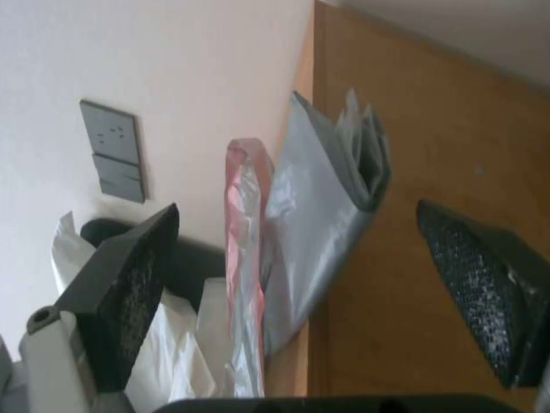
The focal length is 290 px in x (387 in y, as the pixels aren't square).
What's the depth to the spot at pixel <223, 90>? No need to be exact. Roughly 0.41 meters from the viewpoint.
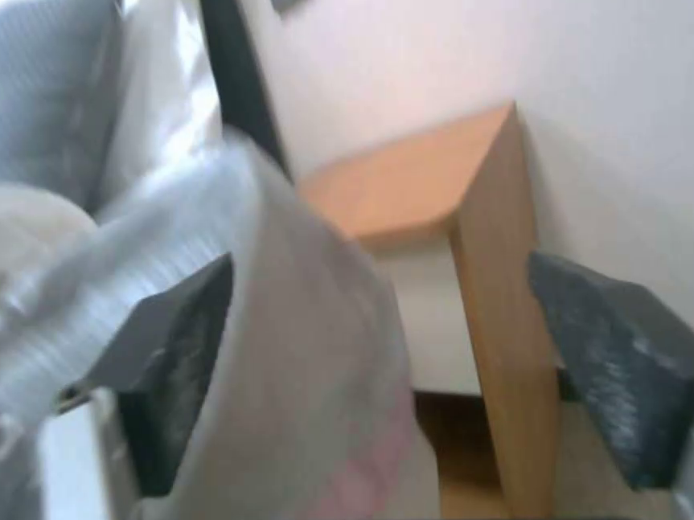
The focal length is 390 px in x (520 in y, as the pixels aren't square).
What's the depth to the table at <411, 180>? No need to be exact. Roughly 0.49 meters from the viewpoint.
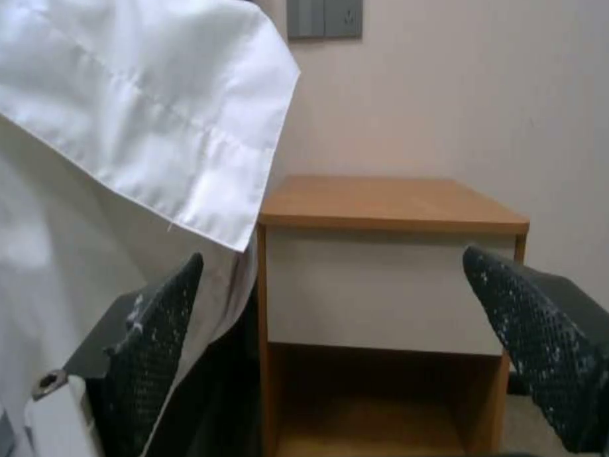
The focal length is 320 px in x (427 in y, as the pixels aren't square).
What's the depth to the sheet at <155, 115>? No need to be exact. Roughly 0.19 meters from the viewpoint.
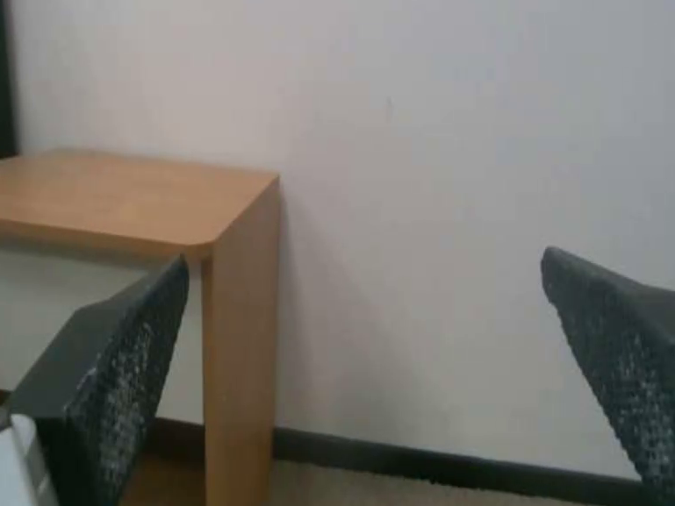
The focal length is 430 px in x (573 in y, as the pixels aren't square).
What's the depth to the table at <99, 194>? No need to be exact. Roughly 0.53 meters from the viewpoint.
